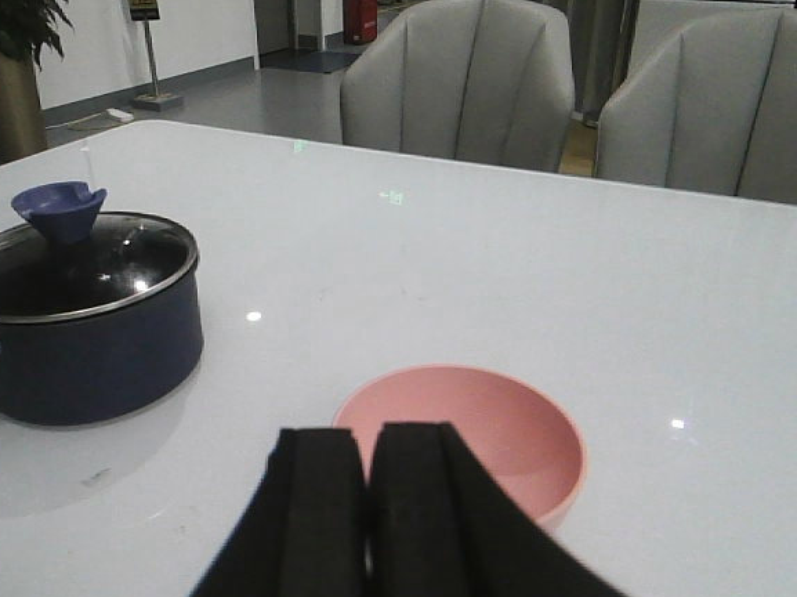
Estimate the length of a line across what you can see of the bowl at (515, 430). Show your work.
Actual size ≈ 13.3 cm
Edges: (350, 397), (585, 471)
Size in the image = √((585 − 350)² + (471 − 397)²) = 246 px
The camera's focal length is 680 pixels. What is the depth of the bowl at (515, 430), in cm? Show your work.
Depth = focal length × actual size ÷ size in the image = 680 × 13.3 ÷ 246 = 36.8 cm
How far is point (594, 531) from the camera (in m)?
0.384
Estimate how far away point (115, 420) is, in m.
0.472
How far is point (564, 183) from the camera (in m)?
0.884
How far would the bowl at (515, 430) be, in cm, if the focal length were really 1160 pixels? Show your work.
Depth = focal length × actual size ÷ size in the image = 1160 × 13.3 ÷ 246 = 62.7 cm
